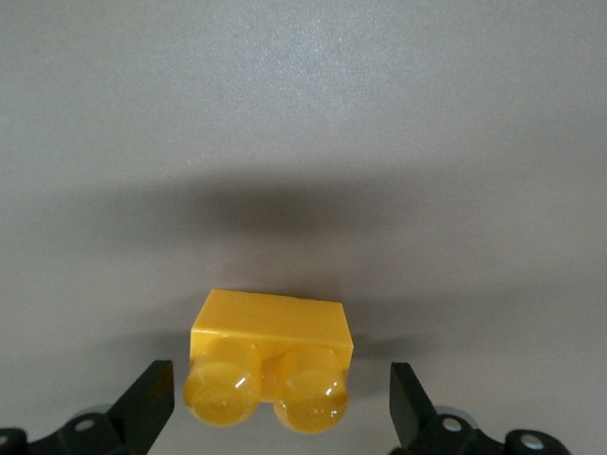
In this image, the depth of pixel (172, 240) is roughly 16.4 cm.
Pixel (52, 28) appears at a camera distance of 14.1 cm.
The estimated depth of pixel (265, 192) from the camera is 16.0 cm.
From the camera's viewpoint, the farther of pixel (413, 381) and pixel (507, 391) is pixel (507, 391).
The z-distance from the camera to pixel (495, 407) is 19.4 cm.
